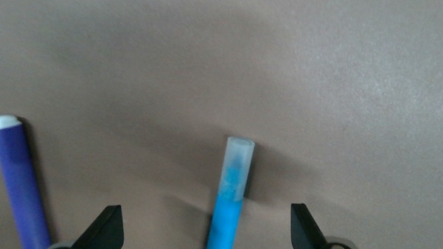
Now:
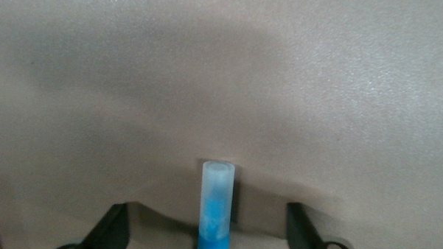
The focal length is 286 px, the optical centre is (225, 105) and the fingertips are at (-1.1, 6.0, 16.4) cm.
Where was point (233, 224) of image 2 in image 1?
[246, 192]
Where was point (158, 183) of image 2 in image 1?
[186, 151]
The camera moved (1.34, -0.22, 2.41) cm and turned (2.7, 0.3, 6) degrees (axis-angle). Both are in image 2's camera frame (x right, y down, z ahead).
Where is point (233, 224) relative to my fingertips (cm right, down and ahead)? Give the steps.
Match in image 1: (246, 192)
Lens distortion: small
With the camera's turn undone = (246, 192) rotated by (-2.7, -0.3, -6) degrees = (255, 204)
Parallax in x = 255 - 233 = 22 px
Pixels from centre = 255 - 225 = 30 px
Depth = (focal length × move right - pixels from centre × move ahead) / parallax = (286 × 1.34 - 30 × 2.41) / 22 = (383.24 - 72.3) / 22 = 310.94 / 22 = 14.1 cm
Right of the camera = (x - centre x) × depth / focal length = (233 - 225) × 14.1 / 286 = 0.4 cm
Down from the camera = (y - centre y) × depth / focal length = (224 - 105) × 14.1 / 286 = 5.9 cm
Offset = (right, down, depth) - fingertips = (0.4, 5.9, 14.1) - (-1.1, 6.0, 16.4) = (1.5, -0.1, -2.3) cm
Between the fingers? yes
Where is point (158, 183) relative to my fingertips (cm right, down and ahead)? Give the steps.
Match in image 1: (186, 151)
Lens distortion: small
With the camera's turn undone = (186, 151) rotated by (-2.7, -0.3, -6) degrees = (190, 169)
Parallax in x = 190 - 158 = 32 px
Pixels from centre = 190 - 225 = -35 px
Depth = (focal length × move right - pixels from centre × move ahead) / parallax = (286 × 1.34 - (-35) × 2.41) / 32 = (383.24 - (-84.35)) / 32 = 467.59 / 32 = 14.6 cm
Right of the camera = (x - centre x) × depth / focal length = (158 - 225) × 14.6 / 286 = -3.4 cm
Down from the camera = (y - centre y) × depth / focal length = (183 - 105) × 14.6 / 286 = 4.0 cm
Offset = (right, down, depth) - fingertips = (-3.4, 4.0, 14.6) - (-1.1, 6.0, 16.4) = (-2.3, -2.0, -1.8) cm
Between the fingers? no
